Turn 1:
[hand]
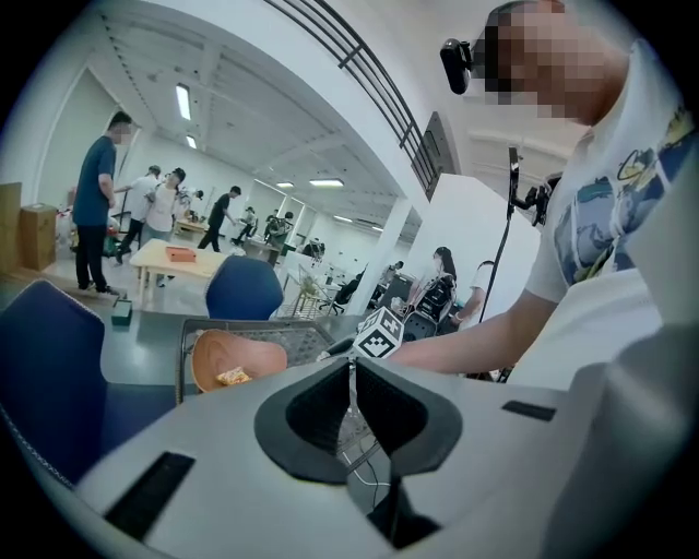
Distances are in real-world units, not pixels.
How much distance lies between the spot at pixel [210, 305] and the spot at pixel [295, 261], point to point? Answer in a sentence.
The straight-line distance between the spot at pixel [210, 305] and the spot at pixel [295, 261] is 4.27 metres.
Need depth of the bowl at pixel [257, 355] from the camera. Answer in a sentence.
The bowl at pixel [257, 355] lies at roughly 0.44 metres from the camera.
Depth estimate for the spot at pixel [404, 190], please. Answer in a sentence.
The spot at pixel [404, 190] lies at roughly 2.57 metres from the camera.
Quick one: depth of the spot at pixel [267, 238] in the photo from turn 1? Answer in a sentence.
The estimated depth of the spot at pixel [267, 238] in the photo from turn 1 from the camera is 3.78 metres.
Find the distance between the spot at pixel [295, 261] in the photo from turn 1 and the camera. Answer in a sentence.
The spot at pixel [295, 261] in the photo from turn 1 has a depth from the camera of 4.80 metres.
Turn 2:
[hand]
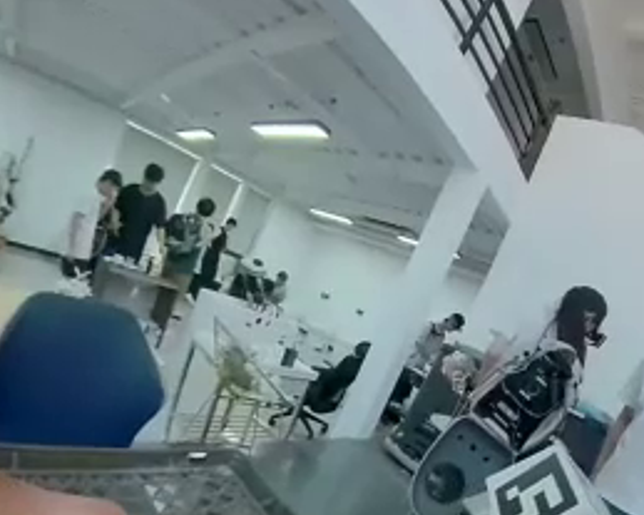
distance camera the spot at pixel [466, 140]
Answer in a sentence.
The z-distance from the camera to the spot at pixel [466, 140] is 2.69 metres.
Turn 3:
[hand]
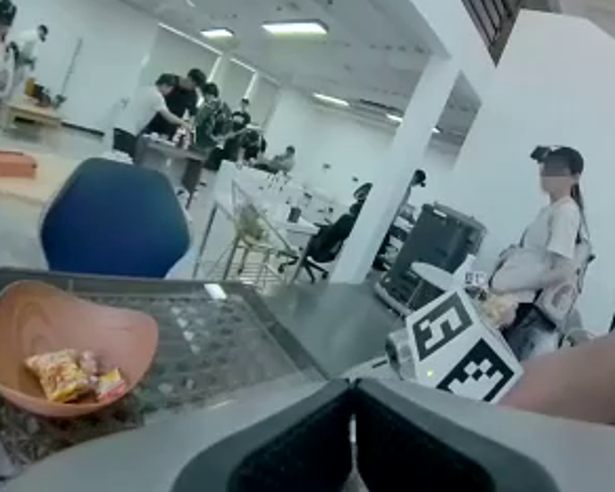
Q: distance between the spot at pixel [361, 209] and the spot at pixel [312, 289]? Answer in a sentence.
distance from the spot at pixel [361, 209] to the spot at pixel [312, 289] is roughly 0.92 metres
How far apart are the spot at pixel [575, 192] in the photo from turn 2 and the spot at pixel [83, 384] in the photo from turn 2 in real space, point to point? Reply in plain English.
Straight-line distance, the spot at pixel [575, 192] in the photo from turn 2 to the spot at pixel [83, 384] in the photo from turn 2: 3.74 metres.
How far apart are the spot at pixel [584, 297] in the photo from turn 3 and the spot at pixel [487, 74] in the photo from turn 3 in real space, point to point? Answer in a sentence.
From the spot at pixel [584, 297] in the photo from turn 3 to the spot at pixel [487, 74] in the photo from turn 3 it is 2.52 metres.
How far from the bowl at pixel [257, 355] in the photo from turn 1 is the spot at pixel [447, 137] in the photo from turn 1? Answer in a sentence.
distance from the spot at pixel [447, 137] in the photo from turn 1 to the bowl at pixel [257, 355] in the photo from turn 1 is roughly 5.39 metres
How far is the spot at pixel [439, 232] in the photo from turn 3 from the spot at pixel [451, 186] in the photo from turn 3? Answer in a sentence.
Measured point to point, the spot at pixel [439, 232] in the photo from turn 3 and the spot at pixel [451, 186] in the photo from turn 3 are 0.88 metres apart.
